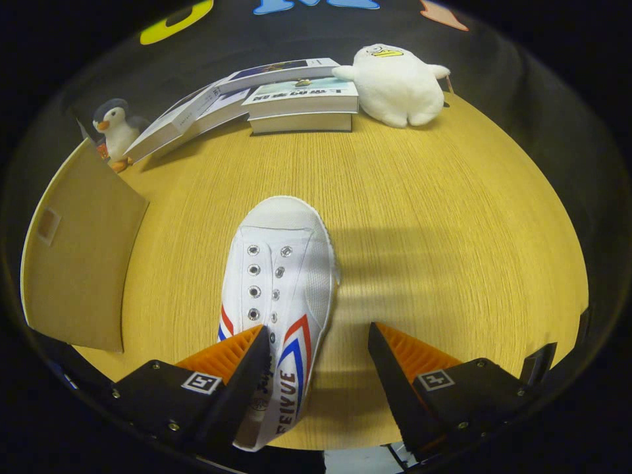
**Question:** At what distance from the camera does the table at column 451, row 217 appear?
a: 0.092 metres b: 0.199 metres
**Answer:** b

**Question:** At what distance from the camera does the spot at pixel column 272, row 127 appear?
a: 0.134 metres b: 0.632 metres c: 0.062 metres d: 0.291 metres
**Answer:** d

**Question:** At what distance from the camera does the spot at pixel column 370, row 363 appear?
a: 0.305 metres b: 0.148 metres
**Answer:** b

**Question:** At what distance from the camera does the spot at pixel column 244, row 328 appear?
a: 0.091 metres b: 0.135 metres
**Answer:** b

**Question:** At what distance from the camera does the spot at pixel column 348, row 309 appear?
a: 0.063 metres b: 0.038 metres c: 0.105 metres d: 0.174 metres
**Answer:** d

